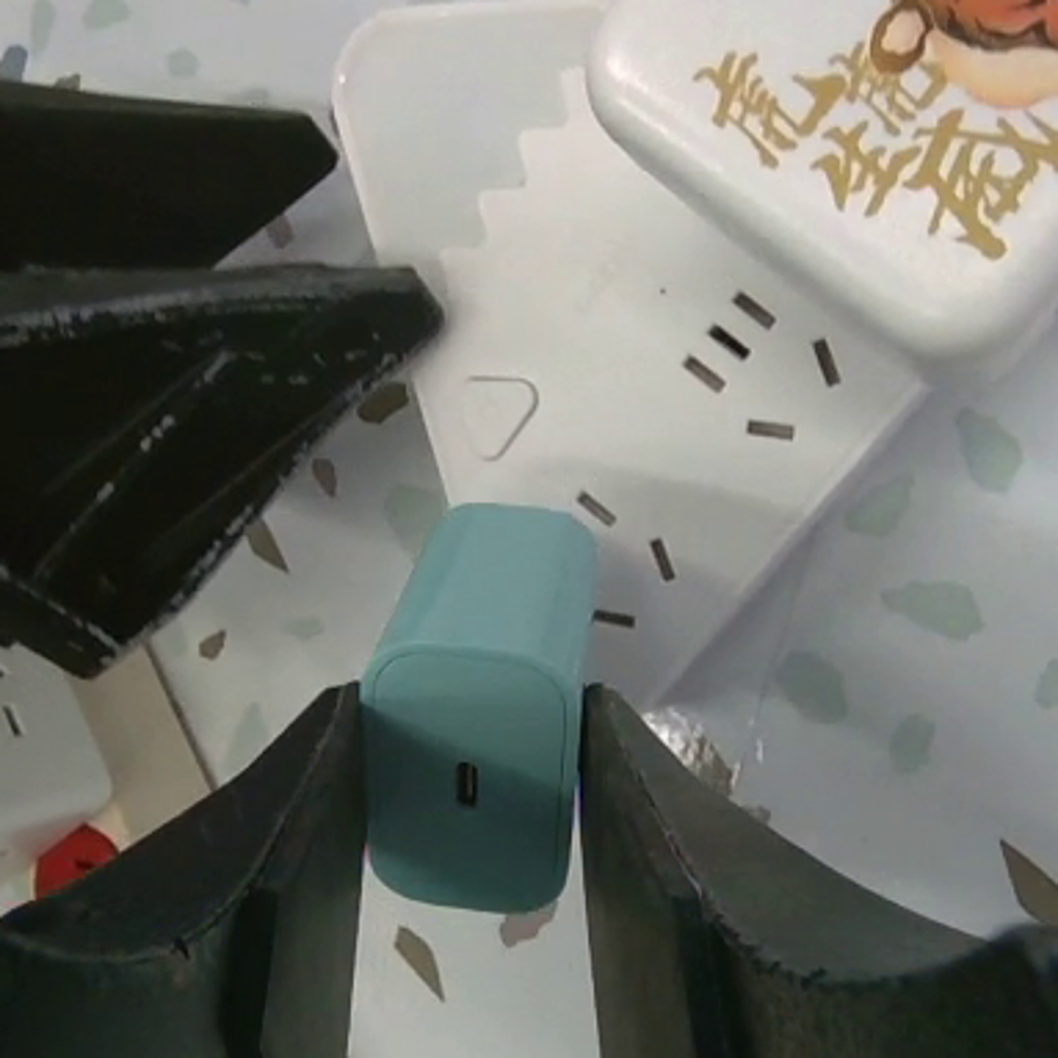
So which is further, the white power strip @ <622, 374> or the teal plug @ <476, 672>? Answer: white power strip
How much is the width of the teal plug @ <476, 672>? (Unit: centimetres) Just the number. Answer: 2.6
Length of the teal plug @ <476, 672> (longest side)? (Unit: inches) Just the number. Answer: 2.2
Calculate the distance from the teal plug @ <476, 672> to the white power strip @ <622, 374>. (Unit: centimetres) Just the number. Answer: 7.5
